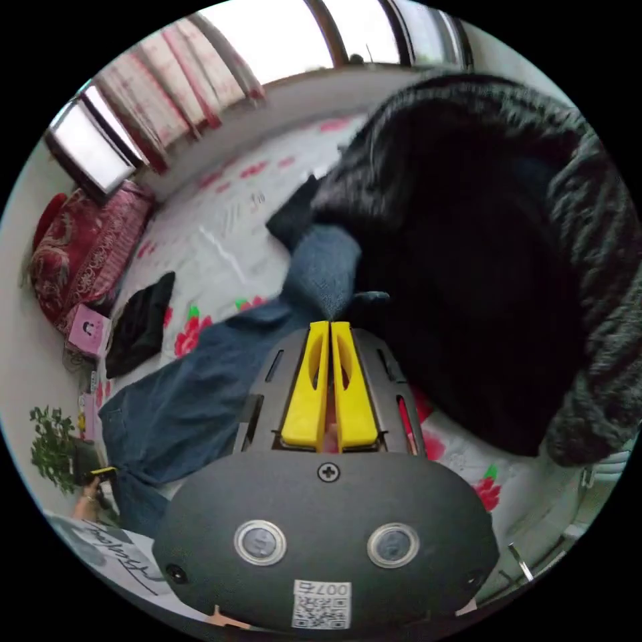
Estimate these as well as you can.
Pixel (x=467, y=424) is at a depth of 0.204 m.
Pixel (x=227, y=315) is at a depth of 0.398 m.
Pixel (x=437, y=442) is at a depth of 0.212 m.
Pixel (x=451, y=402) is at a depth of 0.216 m.
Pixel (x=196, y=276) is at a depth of 0.498 m.
